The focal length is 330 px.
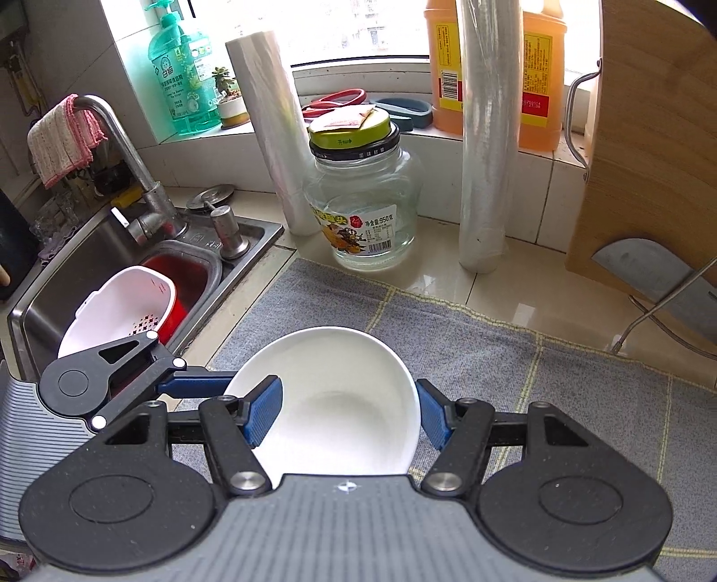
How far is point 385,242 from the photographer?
31.5cm

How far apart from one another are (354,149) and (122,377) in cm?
23.4

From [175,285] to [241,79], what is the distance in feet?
0.931

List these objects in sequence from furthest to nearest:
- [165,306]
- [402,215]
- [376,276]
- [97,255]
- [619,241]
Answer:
[97,255]
[165,306]
[376,276]
[402,215]
[619,241]

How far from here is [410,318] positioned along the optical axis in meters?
0.297

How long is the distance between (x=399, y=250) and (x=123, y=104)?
2.060 ft

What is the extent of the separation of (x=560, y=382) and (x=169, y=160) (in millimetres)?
716

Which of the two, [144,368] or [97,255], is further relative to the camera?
[97,255]

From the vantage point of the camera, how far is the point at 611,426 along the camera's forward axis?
0.193 m

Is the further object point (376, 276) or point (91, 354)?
point (376, 276)

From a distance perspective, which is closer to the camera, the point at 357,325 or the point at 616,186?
the point at 616,186

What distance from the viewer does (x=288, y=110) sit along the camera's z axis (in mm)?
289

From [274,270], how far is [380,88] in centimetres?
29.1

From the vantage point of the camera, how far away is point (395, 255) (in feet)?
1.106

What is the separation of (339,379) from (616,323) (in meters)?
0.279

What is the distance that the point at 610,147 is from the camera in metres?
0.164

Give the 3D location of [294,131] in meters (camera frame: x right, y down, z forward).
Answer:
(-0.054, -0.180, 0.307)

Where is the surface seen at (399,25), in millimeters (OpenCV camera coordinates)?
(71, -378, 325)

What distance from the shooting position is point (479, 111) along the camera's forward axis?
0.658 ft

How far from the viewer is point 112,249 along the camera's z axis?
2.177ft

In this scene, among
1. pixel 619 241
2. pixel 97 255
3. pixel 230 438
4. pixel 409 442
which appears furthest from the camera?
pixel 97 255

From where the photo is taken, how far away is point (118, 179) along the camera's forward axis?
605 millimetres

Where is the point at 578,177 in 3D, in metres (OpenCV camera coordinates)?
(0.221, -0.125, 0.245)
